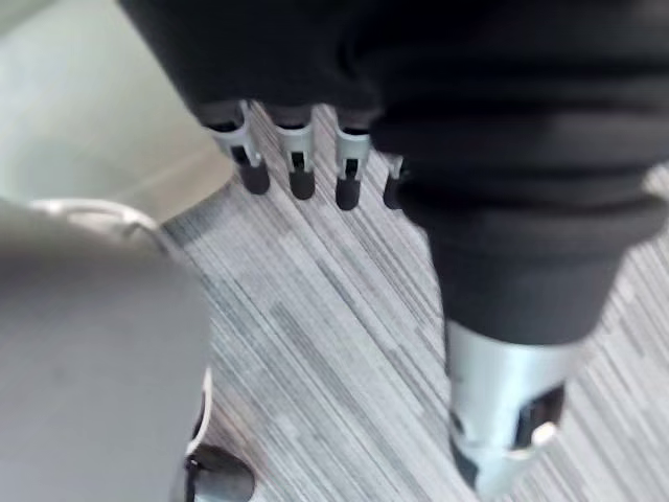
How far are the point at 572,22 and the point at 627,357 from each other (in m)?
1.065

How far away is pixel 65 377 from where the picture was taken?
100 millimetres

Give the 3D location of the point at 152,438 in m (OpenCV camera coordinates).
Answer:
(-0.082, 0.077, 0.137)

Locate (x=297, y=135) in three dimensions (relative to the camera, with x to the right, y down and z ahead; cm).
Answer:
(-1.9, -5.4, 13.5)

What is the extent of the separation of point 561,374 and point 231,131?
0.132 m

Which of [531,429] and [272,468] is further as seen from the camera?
[272,468]

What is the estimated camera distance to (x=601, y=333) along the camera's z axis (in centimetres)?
78.5

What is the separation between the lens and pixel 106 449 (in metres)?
0.115

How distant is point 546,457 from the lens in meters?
0.663

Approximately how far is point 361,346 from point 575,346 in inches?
20.50

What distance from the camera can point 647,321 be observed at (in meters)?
0.850

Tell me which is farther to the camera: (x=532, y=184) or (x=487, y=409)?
(x=487, y=409)

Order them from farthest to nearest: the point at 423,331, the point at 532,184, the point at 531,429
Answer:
the point at 423,331
the point at 531,429
the point at 532,184

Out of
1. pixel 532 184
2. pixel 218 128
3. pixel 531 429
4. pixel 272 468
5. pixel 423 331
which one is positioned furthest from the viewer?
pixel 423 331

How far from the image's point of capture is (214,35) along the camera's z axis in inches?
2.86

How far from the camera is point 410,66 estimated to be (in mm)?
58

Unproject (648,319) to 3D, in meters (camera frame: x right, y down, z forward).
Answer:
(0.833, 0.160, 0.853)

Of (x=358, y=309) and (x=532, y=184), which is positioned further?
(x=358, y=309)

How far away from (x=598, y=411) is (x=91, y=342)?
0.983m

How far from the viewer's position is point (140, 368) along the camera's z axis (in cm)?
12.6

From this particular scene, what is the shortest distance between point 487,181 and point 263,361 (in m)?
0.522

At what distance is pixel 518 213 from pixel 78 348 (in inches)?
5.31

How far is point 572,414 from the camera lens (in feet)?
2.320
